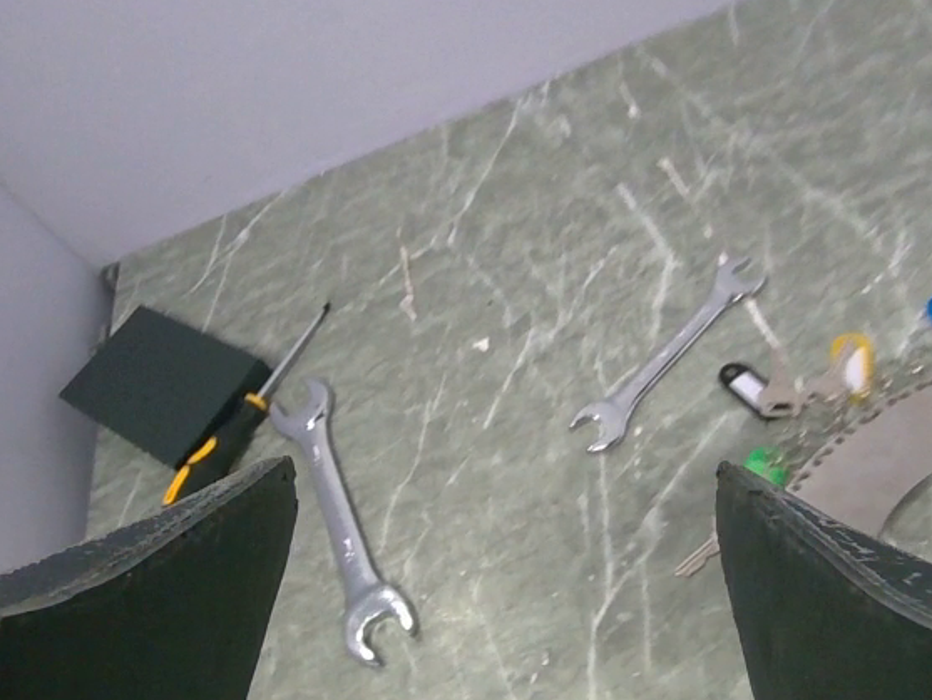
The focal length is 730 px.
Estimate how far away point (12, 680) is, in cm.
6.8
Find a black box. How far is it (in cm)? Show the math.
Position in the image: (163, 382)
Opposite edges: (122, 434), (207, 335)
Size in the image = sqrt((207 - 122)^2 + (434 - 335)^2) = 130 px
Real size: about 9.7 cm
Depth = focal length * real size / size in the image = 730 * 9.7 / 130 = 54.5 cm
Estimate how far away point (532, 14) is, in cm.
62.3
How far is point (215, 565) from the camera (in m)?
0.110
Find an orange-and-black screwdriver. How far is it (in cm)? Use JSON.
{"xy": [218, 454], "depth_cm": 50.7}
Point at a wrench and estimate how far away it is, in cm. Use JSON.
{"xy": [611, 409], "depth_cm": 45.9}
